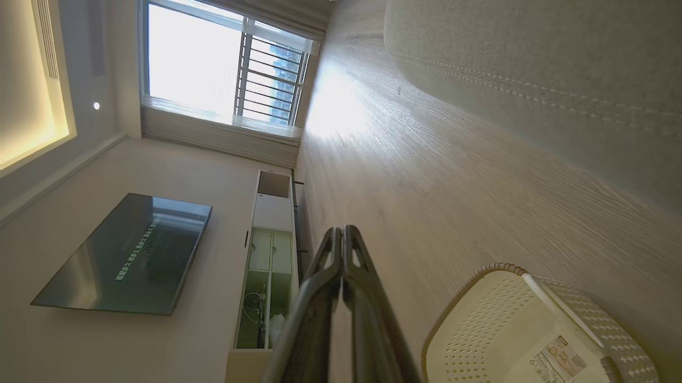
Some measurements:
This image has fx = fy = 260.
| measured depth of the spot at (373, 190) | 1189 millimeters |
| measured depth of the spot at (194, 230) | 2157 millimeters |
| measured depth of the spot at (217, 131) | 3520 millimeters |
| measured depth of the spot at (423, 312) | 742 millimeters |
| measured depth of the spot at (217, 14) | 3039 millimeters |
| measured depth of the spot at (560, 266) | 427 millimeters |
